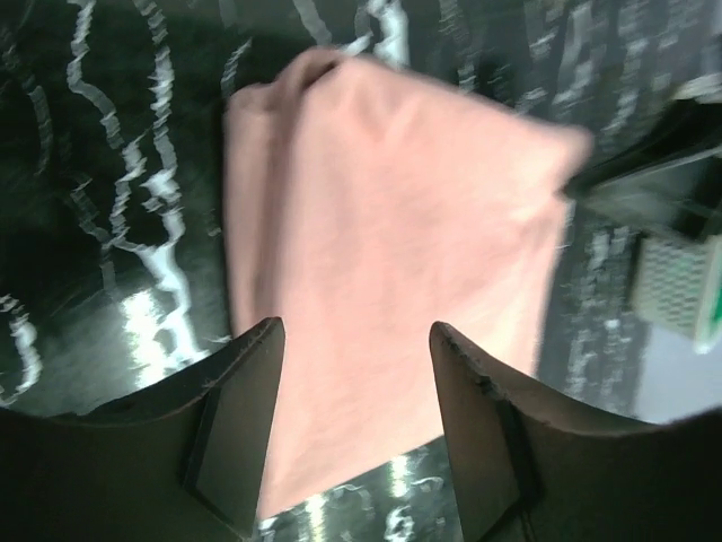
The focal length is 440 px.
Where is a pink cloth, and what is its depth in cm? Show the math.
Position in the image: (395, 206)
Opposite edges: (319, 491), (420, 78)
Apparent span = sqrt((420 - 319)**2 + (491 - 78)**2) = 425 px
Physical span ~ 21.6 cm
Distance = focal length * physical span / apparent span = 440 * 21.6 / 425 = 22.4 cm
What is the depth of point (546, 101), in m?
0.338
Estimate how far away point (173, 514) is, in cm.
6.9
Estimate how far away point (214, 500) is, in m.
0.083
